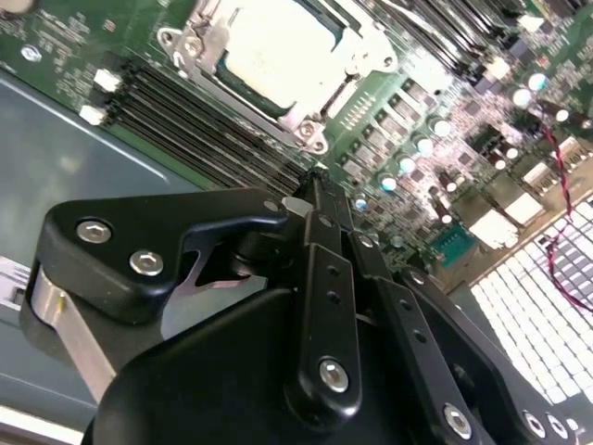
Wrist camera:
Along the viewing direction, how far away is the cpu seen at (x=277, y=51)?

17.5 centimetres.

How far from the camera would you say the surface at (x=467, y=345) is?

10.0 centimetres.

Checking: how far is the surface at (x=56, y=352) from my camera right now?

8.3 centimetres.

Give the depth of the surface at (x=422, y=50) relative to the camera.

18.2 centimetres.

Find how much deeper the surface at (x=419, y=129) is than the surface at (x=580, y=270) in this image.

3.5 centimetres.

